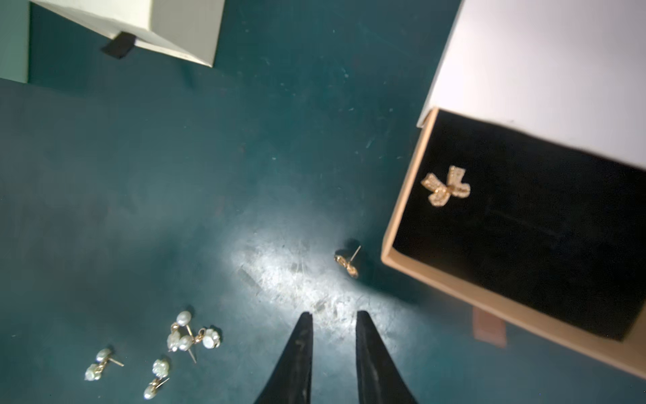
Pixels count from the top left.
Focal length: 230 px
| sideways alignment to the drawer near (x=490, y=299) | 55mm right |
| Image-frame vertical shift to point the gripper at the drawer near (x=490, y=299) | up |
